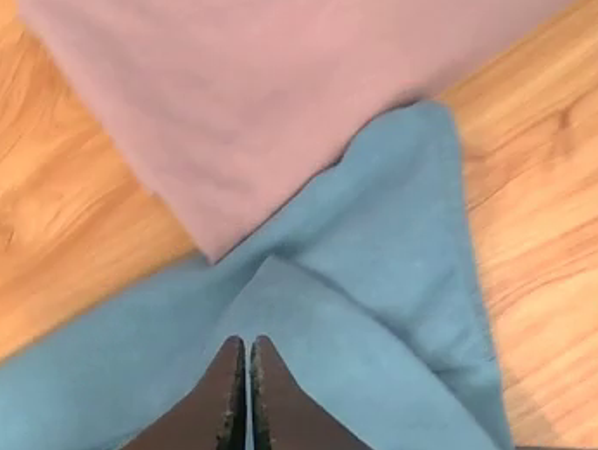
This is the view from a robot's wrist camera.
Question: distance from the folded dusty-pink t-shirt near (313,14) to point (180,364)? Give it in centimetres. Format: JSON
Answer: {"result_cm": 14.3}

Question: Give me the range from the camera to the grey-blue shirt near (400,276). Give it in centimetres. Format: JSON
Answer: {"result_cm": 24.5}

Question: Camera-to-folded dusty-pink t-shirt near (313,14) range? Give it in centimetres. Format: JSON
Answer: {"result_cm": 25.3}

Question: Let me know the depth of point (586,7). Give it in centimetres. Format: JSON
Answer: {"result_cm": 25.5}

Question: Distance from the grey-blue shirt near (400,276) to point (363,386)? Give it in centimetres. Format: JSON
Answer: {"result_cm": 4.2}

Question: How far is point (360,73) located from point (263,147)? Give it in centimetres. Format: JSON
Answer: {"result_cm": 4.4}

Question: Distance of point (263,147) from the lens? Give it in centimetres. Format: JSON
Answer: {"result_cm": 24.9}

